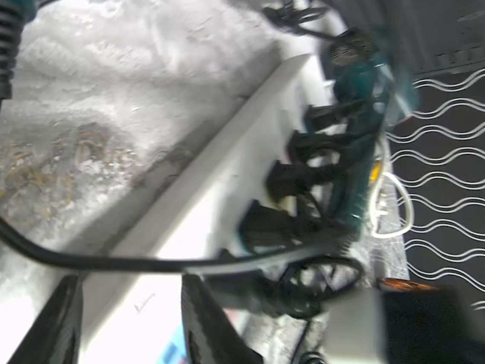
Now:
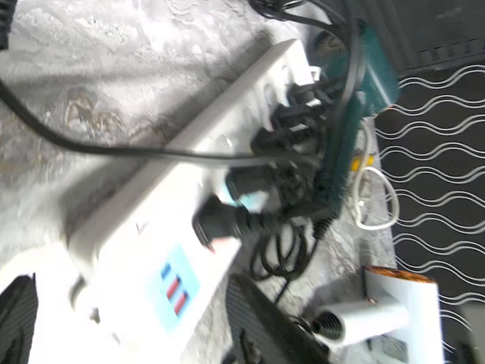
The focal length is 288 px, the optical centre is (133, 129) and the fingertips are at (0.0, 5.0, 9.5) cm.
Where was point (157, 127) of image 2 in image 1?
[174, 158]
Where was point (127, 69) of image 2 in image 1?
[141, 97]
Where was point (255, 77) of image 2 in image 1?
[269, 101]
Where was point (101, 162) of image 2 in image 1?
[115, 205]
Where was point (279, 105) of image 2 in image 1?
[295, 132]
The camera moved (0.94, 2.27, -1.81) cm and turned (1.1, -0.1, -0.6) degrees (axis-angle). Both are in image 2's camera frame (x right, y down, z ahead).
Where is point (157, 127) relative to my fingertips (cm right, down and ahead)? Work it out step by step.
Match in image 1: (174, 158)
Lens distortion: small
Without the rotation = (174, 158) rotated by (-1.1, 0.1, 0.6) degrees = (174, 164)
Parallax in y = 164 − 127 = 37 px
Pixels from centre = 164 − 129 = 35 px
Depth = (focal length × move down − pixels from centre × move ahead) ÷ parallax = (288 × 2.27 − 35 × (-1.81)) ÷ 37 = (653.76 − (-63.35)) ÷ 37 = 717.11 ÷ 37 = 19.4 cm
Right of the camera = (x − centre x) × depth ÷ focal length = (157 − 133) × 19.4 ÷ 288 = 1.6 cm
Down from the camera = (y − centre y) × depth ÷ focal length = (127 − 129) × 19.4 ÷ 288 = -0.1 cm
Offset = (right, down, depth) − fingertips = (1.6, -0.1, 19.4) − (0.0, 5.0, 9.5) = (1.6, -5.1, 9.9) cm
If I closed now, would that point be between the fingertips? no
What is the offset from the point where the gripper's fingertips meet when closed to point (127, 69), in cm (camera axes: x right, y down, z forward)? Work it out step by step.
Match in image 1: (141, 97)
Lens distortion: small, but non-square pixels can throw off triangulation
Depth ≈ 19.1 cm
Right of the camera ≈ -0.4 cm
Down from the camera ≈ -3.7 cm
Offset = (right, down, depth) − fingertips = (-0.4, -3.7, 19.1) − (0.0, 5.0, 9.5) = (-0.4, -8.7, 9.6) cm
If I closed now, would that point be between the fingertips? no
